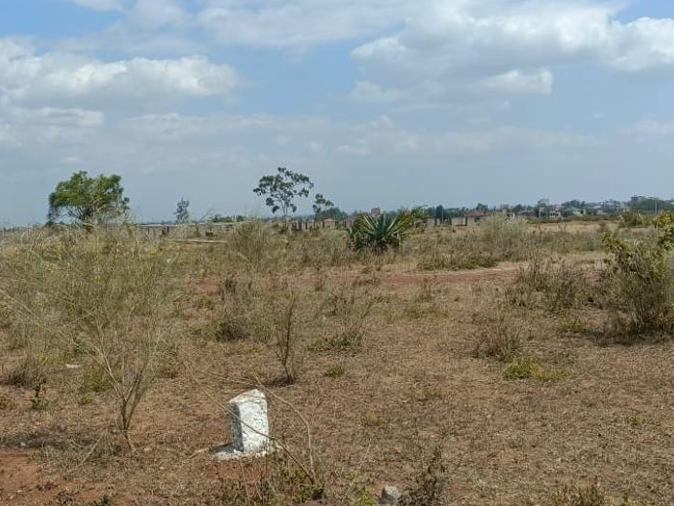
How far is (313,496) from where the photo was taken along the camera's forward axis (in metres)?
5.39

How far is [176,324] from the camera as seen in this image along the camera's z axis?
26.1ft

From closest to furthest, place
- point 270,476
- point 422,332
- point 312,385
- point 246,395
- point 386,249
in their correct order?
point 270,476
point 246,395
point 312,385
point 422,332
point 386,249

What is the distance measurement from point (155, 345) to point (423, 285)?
11.2 metres

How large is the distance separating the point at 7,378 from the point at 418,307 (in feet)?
23.6

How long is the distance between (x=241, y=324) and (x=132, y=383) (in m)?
5.38

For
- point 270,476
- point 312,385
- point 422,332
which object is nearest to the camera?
point 270,476

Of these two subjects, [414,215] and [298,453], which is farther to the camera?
[414,215]

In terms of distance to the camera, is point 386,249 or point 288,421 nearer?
point 288,421

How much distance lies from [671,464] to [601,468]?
50cm

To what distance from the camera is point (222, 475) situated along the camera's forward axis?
645 centimetres

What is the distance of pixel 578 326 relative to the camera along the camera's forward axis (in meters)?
12.5

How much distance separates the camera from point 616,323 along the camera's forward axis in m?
11.8

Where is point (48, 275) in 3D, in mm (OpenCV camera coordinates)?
(-2556, 207, 7304)

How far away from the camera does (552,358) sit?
10.5m

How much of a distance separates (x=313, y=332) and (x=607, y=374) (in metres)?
4.10

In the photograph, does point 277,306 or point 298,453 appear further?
point 277,306

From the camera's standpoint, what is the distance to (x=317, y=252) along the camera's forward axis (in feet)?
82.7

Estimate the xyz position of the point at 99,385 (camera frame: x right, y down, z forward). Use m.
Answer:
(-2.67, 1.50, 9.43)

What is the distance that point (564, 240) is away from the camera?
31.1m

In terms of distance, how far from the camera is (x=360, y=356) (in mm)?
11104

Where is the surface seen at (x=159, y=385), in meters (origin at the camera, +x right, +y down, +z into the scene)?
(-2.09, 1.56, 9.90)

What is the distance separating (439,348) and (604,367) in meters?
2.16
